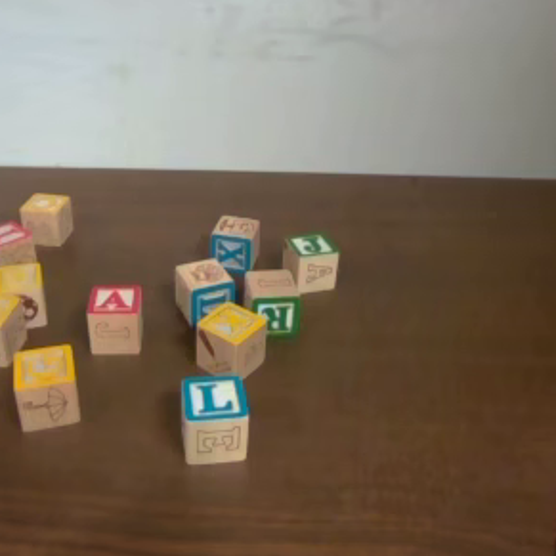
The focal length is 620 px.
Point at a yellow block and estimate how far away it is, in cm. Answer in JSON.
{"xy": [44, 367], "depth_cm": 32.2}
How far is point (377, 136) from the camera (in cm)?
61.8
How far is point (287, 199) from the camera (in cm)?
58.0
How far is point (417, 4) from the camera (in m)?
0.558
